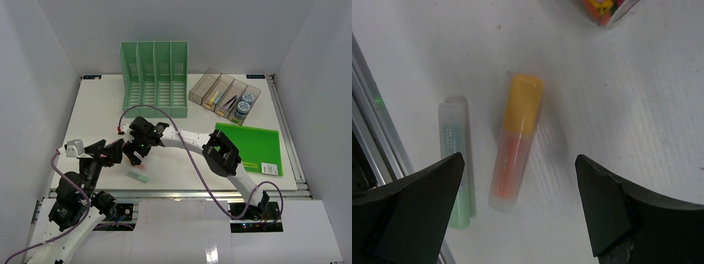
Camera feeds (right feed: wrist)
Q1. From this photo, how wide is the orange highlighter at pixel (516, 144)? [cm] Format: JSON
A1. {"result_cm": 2.3}

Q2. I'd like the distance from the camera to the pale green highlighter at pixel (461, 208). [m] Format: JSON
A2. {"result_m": 0.196}

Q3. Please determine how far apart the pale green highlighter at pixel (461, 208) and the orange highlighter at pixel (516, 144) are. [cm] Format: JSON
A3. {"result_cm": 8.6}

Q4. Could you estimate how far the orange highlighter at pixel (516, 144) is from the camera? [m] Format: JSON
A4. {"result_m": 0.163}

